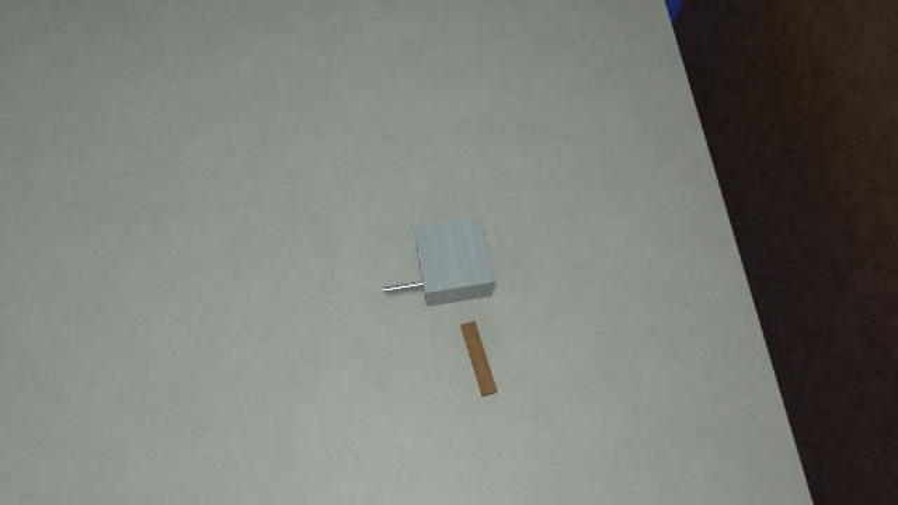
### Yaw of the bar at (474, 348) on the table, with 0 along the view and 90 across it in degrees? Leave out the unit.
16

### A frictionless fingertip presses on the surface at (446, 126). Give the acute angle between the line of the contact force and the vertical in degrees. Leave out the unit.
0

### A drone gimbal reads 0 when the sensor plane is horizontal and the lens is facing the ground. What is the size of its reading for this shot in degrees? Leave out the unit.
25

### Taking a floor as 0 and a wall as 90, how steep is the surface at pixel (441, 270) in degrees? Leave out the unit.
0

